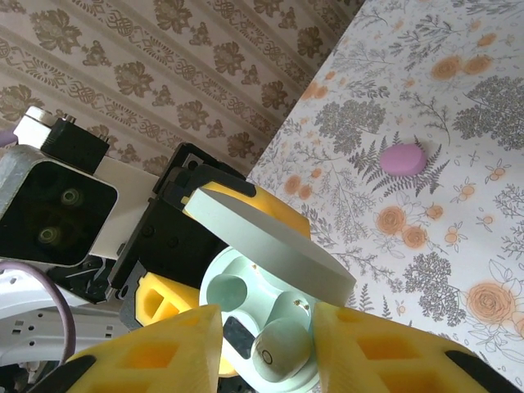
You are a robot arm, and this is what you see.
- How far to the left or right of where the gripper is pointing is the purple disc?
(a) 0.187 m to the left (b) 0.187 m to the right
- (b)
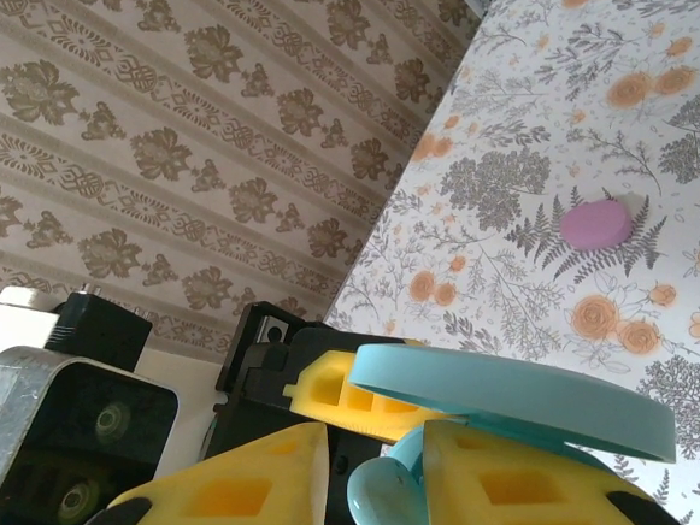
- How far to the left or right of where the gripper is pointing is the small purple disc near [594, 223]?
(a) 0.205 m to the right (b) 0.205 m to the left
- (a)
